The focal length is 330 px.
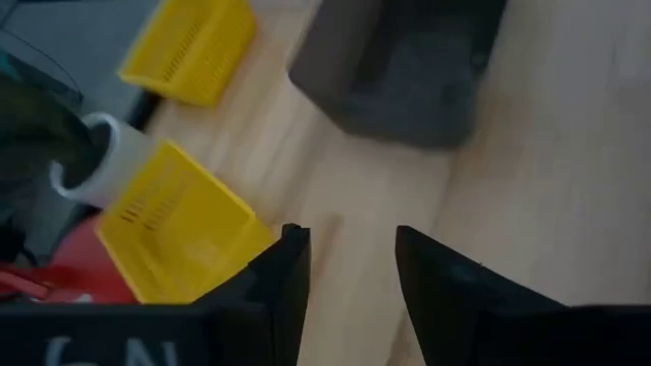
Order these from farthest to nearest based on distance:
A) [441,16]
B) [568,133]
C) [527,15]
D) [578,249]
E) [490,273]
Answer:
[441,16] > [527,15] > [568,133] > [578,249] > [490,273]

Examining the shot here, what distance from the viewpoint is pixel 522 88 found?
264 millimetres

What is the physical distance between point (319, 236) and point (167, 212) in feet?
0.590

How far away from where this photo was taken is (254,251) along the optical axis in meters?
0.279

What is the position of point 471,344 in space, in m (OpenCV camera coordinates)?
(0.027, 0.030, 0.062)

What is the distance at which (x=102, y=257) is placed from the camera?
339 millimetres

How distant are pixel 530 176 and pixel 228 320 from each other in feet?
0.843

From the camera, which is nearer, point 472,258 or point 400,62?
point 472,258

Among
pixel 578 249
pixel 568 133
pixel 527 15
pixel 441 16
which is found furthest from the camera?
pixel 441 16

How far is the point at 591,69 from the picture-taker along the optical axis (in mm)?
249

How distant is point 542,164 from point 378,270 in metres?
0.144

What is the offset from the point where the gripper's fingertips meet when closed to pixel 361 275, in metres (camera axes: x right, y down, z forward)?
(0.016, 0.051, 0.150)

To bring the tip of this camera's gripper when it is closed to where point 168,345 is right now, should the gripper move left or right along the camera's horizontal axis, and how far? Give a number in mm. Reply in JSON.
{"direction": "left", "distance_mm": 27}

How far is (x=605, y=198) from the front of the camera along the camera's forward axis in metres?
0.217

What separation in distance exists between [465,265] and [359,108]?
0.186 metres

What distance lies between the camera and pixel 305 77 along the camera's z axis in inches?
10.05

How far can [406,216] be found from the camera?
0.863 ft

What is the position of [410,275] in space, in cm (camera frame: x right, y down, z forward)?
(2.3, 2.5, 9.1)

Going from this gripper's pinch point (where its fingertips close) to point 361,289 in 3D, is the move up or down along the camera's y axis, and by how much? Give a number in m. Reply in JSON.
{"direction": "down", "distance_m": 0.061}

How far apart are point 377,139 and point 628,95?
18.3 centimetres

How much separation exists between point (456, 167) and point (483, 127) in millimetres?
40

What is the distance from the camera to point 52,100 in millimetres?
288

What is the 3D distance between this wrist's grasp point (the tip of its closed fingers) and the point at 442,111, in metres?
0.149

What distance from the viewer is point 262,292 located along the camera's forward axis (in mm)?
62

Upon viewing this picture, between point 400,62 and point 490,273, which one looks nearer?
point 490,273

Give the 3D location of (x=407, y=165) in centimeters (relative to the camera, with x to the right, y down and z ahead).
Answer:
(6.7, -1.8, 27.8)
